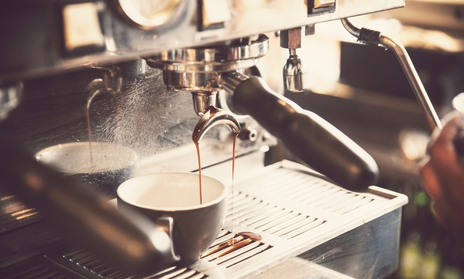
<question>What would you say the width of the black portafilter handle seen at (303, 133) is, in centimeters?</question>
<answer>3.4 cm</answer>
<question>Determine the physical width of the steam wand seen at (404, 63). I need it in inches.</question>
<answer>0.4 in</answer>
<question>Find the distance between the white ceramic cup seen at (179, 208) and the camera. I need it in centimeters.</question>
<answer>69.1 cm</answer>
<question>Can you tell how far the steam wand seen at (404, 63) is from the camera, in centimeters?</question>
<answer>78.8 cm</answer>
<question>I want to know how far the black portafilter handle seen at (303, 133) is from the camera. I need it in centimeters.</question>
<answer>67.6 cm</answer>
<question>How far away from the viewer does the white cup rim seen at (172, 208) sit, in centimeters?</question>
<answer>68.8 cm</answer>
